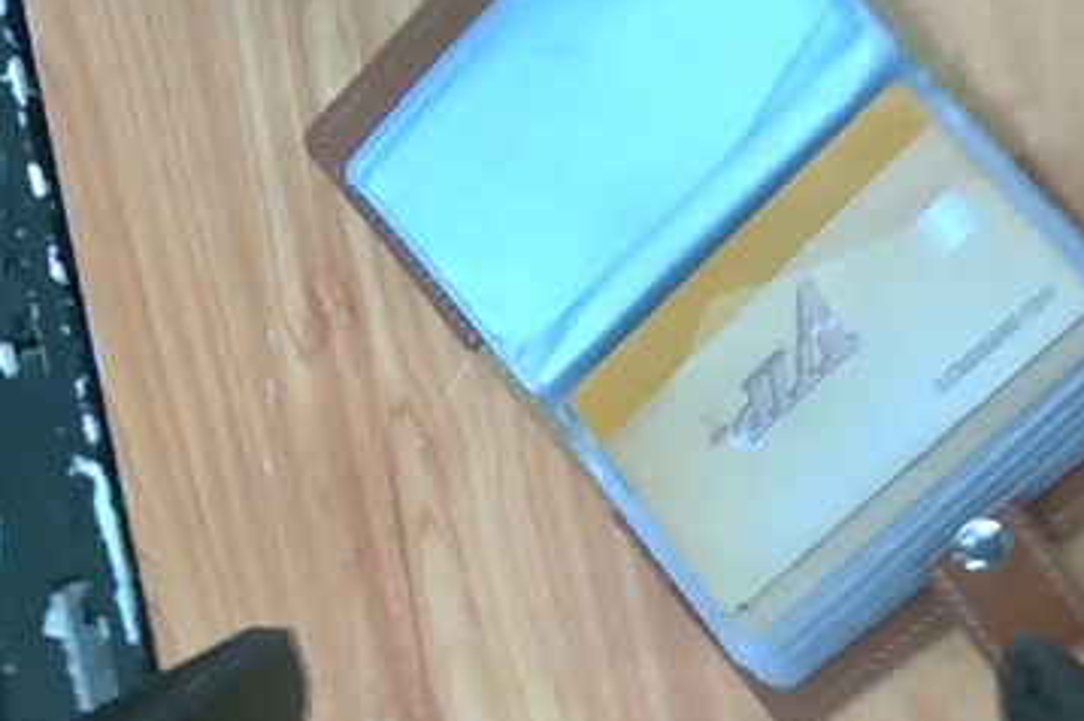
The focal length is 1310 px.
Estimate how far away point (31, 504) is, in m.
0.306
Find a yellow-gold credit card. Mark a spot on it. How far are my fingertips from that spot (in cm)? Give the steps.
Where the fingertips would meet: at (636, 664), depth ~ 14.9 cm
Yellow-gold credit card: at (882, 301), depth ~ 22.8 cm
Forward = object depth - fingertip depth = 22.8 - 14.9 = 7.9 cm
Right of the fingertips ~ 4.0 cm
Down from the fingertips ~ -5.3 cm
Straight-line distance = sqrt(forward**2 + right**2 + down**2) = sqrt(7.9**2 + 4.0**2 + (-5.3)**2) = 10.3 cm
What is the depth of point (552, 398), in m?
0.253
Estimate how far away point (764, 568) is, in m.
0.235
